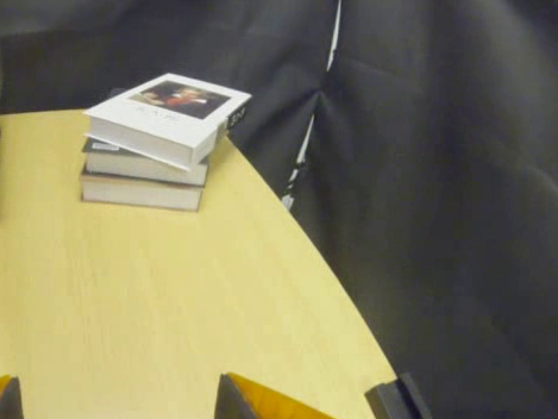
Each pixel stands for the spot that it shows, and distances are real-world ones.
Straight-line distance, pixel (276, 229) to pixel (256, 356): 19.5 cm.
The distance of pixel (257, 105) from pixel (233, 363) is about 71.2 cm.
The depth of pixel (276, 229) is 47.5 cm.
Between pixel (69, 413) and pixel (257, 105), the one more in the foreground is pixel (69, 413).
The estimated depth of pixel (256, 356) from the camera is 32.1 cm.
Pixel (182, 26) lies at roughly 67.6 cm from the camera.
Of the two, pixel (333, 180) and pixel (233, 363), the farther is pixel (333, 180).
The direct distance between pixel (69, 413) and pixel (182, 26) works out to 75.2 cm.
